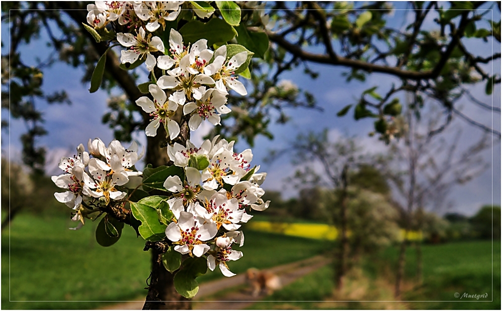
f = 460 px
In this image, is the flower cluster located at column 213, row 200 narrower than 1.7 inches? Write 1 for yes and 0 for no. 0
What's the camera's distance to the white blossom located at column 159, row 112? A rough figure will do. 11 inches
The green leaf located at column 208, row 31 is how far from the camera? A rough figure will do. 11 inches
